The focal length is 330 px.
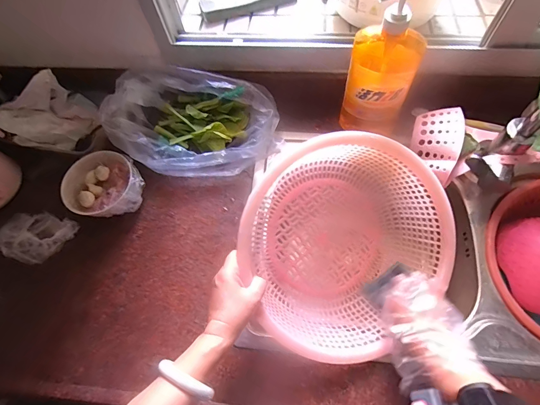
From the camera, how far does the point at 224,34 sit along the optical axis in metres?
0.650

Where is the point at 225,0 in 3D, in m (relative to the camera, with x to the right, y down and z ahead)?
(-0.102, -0.468, 0.771)

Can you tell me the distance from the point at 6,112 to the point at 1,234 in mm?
211

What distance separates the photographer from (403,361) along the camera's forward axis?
1.357 ft

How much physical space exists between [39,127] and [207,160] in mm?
315

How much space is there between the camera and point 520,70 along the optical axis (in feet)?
2.055

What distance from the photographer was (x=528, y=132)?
48.9 centimetres

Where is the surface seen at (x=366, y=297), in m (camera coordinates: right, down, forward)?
(0.168, 0.165, 0.580)

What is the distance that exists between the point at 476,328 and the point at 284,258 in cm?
31.2

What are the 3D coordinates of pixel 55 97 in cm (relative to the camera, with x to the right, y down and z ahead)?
(-39.7, -19.5, 61.6)

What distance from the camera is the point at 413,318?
0.431 meters

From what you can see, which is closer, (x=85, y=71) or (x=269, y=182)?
(x=269, y=182)

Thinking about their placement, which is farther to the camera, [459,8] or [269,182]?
[459,8]

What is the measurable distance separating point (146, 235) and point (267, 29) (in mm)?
459

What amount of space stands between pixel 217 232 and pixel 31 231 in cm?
32.8

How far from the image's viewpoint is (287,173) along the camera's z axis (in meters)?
0.540

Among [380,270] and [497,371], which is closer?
[497,371]

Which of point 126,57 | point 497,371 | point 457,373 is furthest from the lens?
point 126,57

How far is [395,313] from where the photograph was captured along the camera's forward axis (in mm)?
447

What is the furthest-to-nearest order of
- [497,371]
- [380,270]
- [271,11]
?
[271,11] > [380,270] > [497,371]

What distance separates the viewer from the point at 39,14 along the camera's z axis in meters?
0.670

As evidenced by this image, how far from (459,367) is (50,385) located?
0.557 meters

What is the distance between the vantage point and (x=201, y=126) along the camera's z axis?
625 mm
